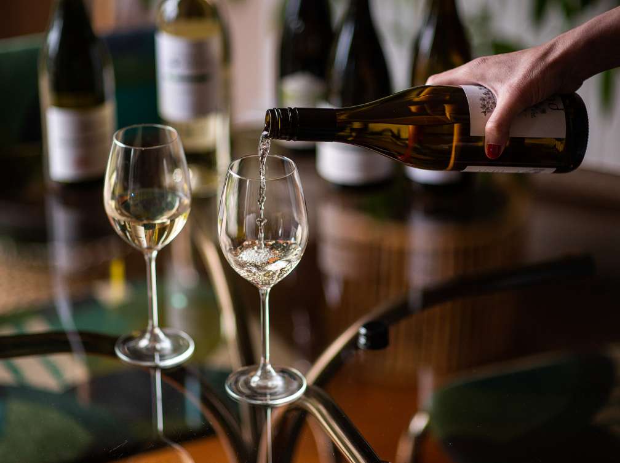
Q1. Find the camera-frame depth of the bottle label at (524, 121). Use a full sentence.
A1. In this image, the depth of the bottle label at (524, 121) is roughly 1081 mm.

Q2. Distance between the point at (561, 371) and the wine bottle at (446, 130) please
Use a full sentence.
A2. The straight-line distance between the point at (561, 371) and the wine bottle at (446, 130) is 255 mm.

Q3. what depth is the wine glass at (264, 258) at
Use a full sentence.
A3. The depth of the wine glass at (264, 258) is 1046 mm.

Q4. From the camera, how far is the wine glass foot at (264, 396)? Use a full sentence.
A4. The estimated depth of the wine glass foot at (264, 396) from the camera is 1071 mm.

